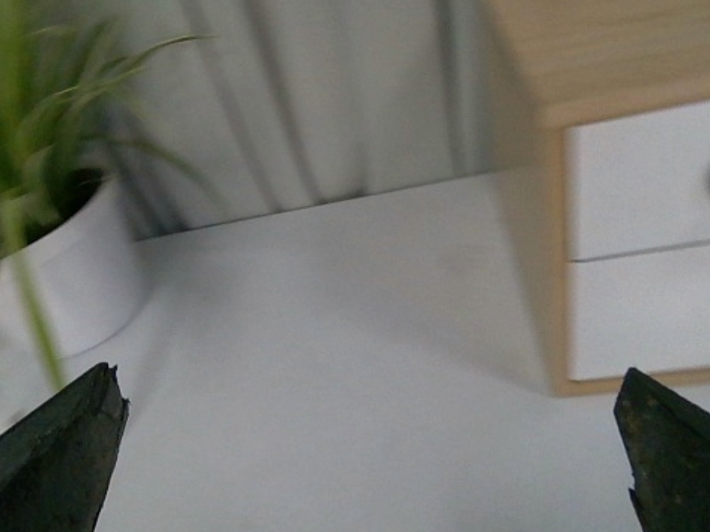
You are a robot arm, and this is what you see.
Could you check which is nearer to the camera, the spot at pixel (x=412, y=51) or the spot at pixel (x=638, y=102)?
spot at pixel (x=638, y=102)
Who's closer to the camera, the spot at pixel (x=342, y=385) or the spot at pixel (x=673, y=498)?
spot at pixel (x=673, y=498)
What's the z-distance of the spot at pixel (x=3, y=6) from the camera, in inches? Digits only.
16.4
How far is the spot at pixel (x=412, y=51) located from the spot at pixel (x=346, y=347), in inches? Digits only.
10.7
The spot at pixel (x=680, y=517) and the spot at pixel (x=346, y=347): which is further from the camera?
spot at pixel (x=346, y=347)
What's the length of the vector from the spot at pixel (x=680, y=517) to the spot at pixel (x=673, y=498), in inches? Digits only.
0.1
